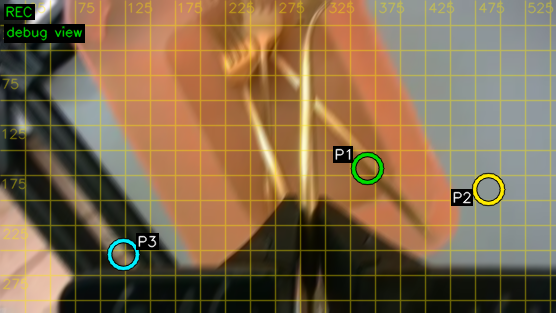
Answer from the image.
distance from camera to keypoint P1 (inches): 7
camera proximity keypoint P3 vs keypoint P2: keypoint P2
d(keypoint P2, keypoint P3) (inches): 11
